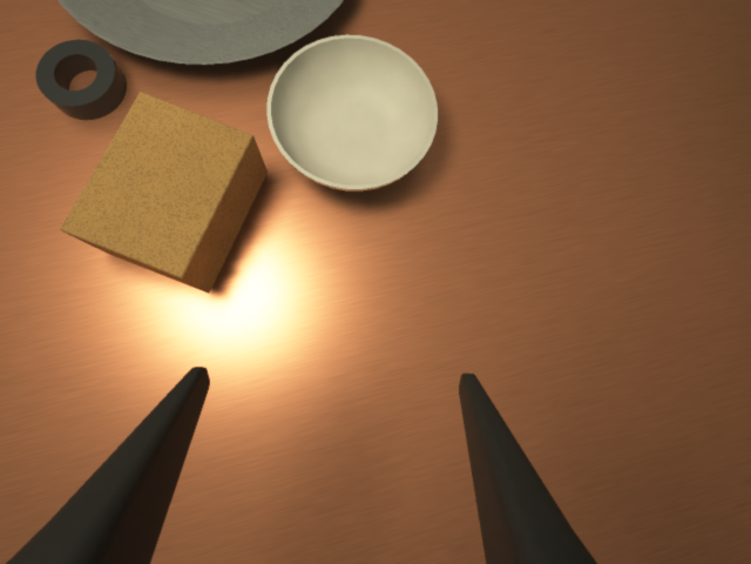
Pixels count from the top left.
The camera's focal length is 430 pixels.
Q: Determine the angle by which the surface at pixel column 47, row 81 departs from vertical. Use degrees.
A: Around 90 degrees.
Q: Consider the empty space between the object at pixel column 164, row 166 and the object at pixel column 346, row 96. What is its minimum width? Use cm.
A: Around 1.3 cm.
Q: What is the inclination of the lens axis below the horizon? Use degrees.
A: Around 78 degrees.
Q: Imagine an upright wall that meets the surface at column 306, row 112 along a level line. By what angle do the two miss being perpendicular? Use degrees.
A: Around 32 degrees.
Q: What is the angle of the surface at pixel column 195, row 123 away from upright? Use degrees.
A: Around 90 degrees.
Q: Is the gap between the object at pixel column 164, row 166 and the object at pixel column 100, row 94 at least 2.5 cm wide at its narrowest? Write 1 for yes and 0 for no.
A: 1
